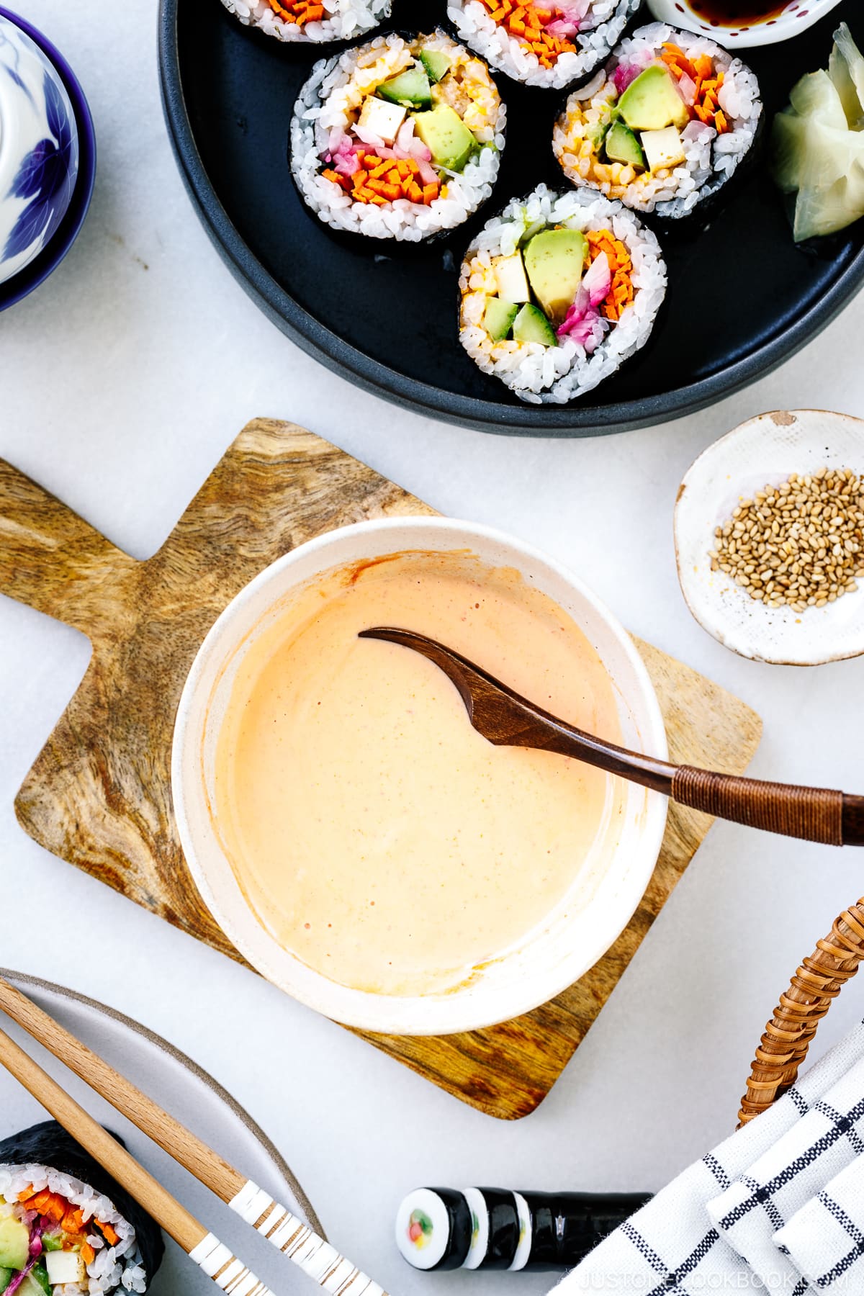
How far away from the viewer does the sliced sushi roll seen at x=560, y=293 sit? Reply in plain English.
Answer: The sliced sushi roll seen at x=560, y=293 sits 38.7cm from the camera.
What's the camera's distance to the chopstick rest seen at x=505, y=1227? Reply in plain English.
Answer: The range from the camera to the chopstick rest seen at x=505, y=1227 is 39.2cm.
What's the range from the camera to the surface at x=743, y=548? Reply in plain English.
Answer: The camera is separated from the surface at x=743, y=548 by 39.8cm.
